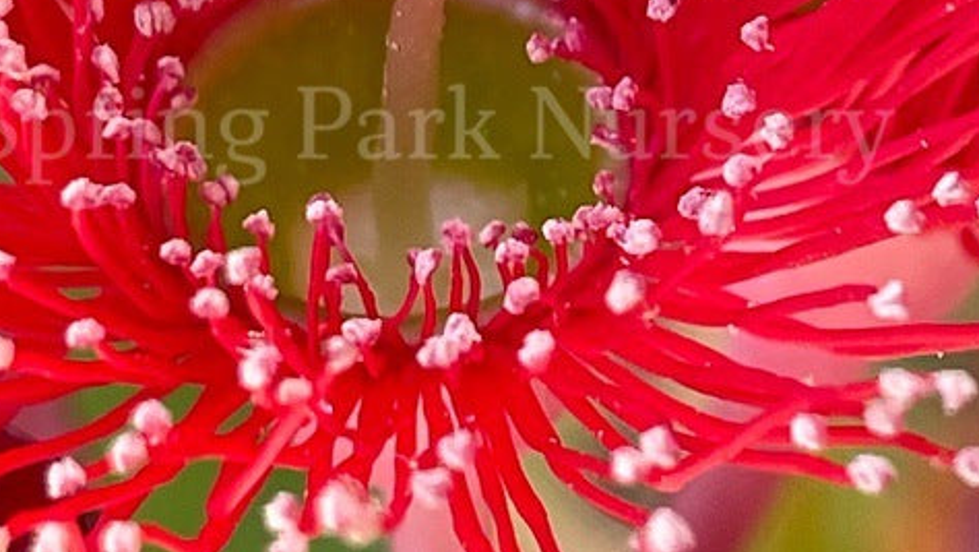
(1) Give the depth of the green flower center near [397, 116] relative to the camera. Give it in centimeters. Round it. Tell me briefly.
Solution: 10 centimeters.
